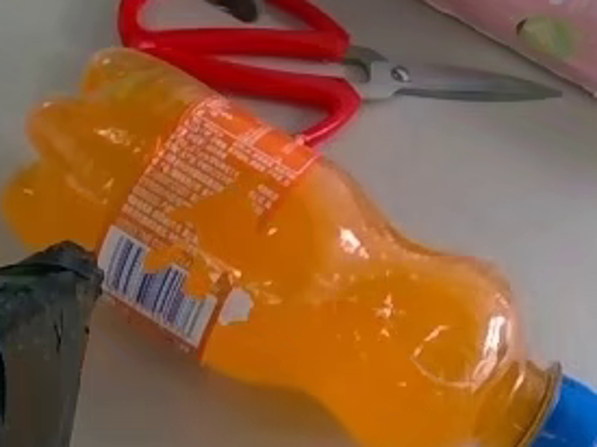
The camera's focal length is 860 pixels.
(1) How far is the spot at pixel (461,155) from me, looking through this camera?
A: 298 mm
B: 627 mm
C: 142 mm
Solution: A
(2) Where along the depth axis is the spot at pixel (122,183), counting from the camera?
A: 328 mm
B: 200 mm
C: 540 mm
D: 889 mm
Solution: B
(3) Is the distance from the camera to the spot at pixel (276,92) smaller than the distance from the camera to the spot at pixel (420,391)?
A: Yes
B: No
Solution: B
